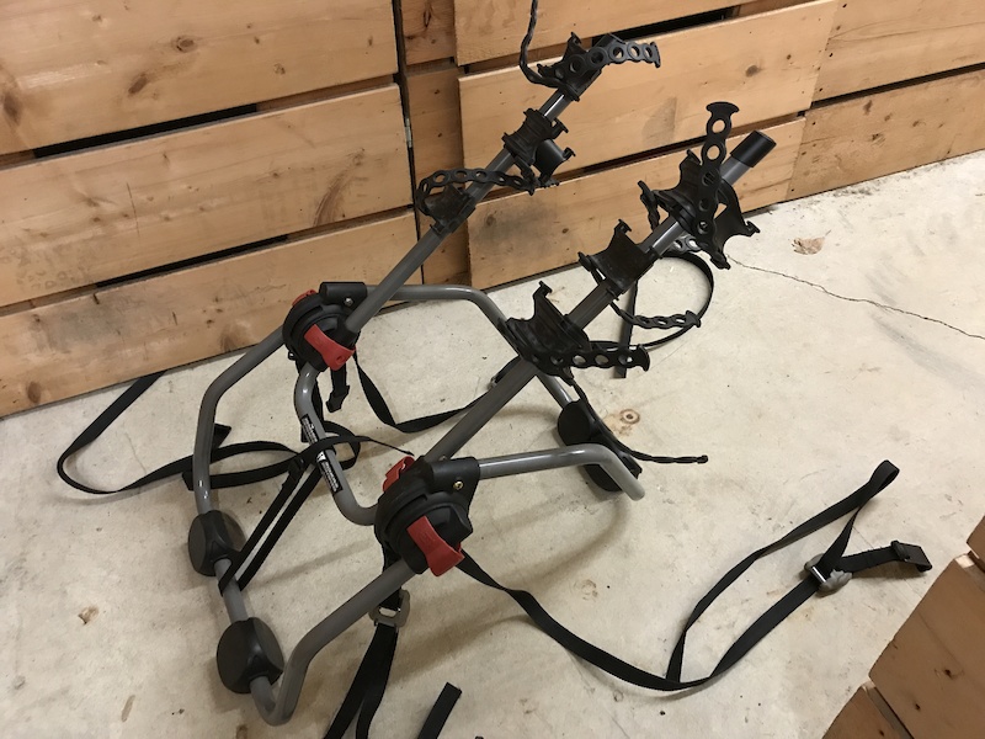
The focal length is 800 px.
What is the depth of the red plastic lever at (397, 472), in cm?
105.0
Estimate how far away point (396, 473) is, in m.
1.03
